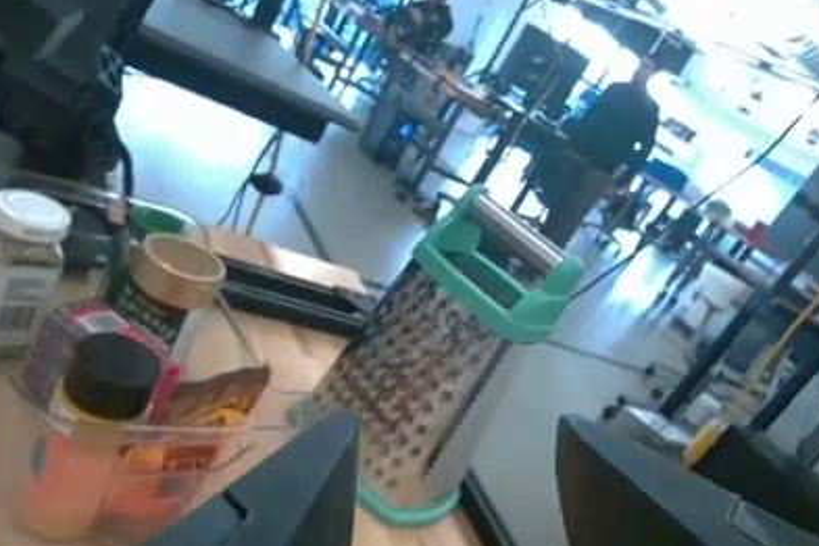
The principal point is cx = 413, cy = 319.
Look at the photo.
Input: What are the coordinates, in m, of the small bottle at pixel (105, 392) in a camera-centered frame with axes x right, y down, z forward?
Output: (-0.147, 0.035, 0.328)
